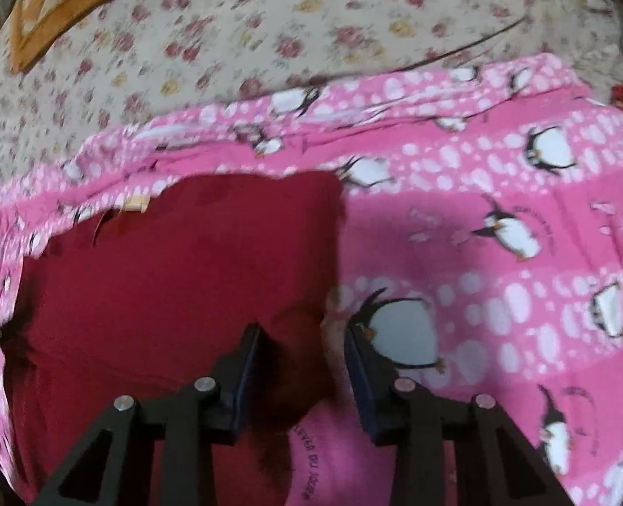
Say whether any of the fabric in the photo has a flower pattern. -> Yes, it does.
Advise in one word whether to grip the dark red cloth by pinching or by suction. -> Pinching
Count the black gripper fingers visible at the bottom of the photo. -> Two fingers.
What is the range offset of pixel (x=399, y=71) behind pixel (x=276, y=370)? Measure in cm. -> 10.8 cm.
